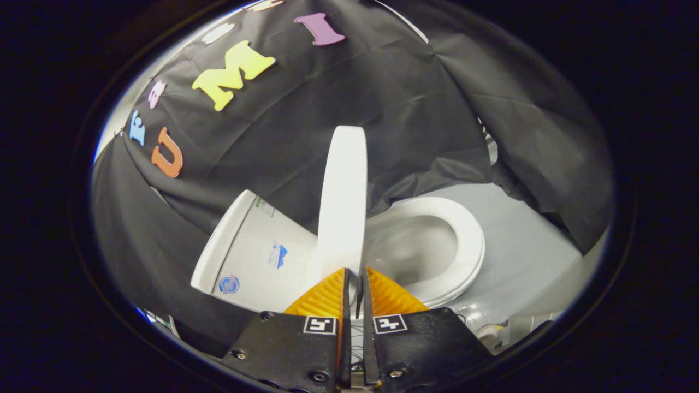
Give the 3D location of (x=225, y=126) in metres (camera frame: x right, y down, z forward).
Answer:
(-0.660, -0.421, 0.636)

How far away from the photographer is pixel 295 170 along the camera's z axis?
935mm

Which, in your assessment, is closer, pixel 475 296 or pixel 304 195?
pixel 475 296

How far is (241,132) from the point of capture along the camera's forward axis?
69.2 centimetres

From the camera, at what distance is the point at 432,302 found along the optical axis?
0.274 meters

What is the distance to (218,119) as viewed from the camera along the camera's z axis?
59.1 centimetres

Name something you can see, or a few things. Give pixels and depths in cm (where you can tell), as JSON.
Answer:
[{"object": "tank", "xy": [257, 251], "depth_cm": 37.8}, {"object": "white toilet lid", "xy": [344, 196]}, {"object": "seat ring", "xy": [471, 240]}, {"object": "open bowl", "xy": [415, 245]}]

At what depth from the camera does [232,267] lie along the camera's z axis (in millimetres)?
290

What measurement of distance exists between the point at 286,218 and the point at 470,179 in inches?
41.48

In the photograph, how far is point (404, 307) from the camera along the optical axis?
0.076 metres

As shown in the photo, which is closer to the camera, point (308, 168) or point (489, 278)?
point (489, 278)

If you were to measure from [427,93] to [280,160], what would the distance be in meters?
0.864

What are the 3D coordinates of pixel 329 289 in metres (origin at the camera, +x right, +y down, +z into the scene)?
(-0.017, 0.069, 0.101)

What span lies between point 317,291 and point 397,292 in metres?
0.051

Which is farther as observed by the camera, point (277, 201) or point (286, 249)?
point (277, 201)

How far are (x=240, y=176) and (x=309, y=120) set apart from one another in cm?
53.5

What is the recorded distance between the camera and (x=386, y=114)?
2.598ft

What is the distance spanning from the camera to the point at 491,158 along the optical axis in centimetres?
87.6
